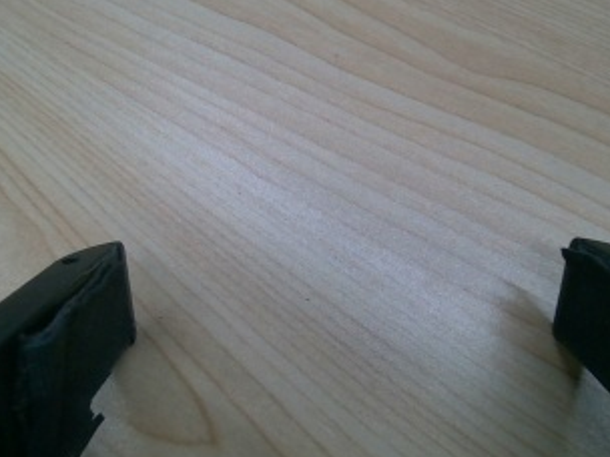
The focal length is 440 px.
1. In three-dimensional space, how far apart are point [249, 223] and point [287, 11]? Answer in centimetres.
approx. 8.1 centimetres
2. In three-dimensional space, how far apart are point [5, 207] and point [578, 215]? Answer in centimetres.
approx. 15.0 centimetres
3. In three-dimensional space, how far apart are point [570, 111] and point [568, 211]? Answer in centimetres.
approx. 3.5 centimetres
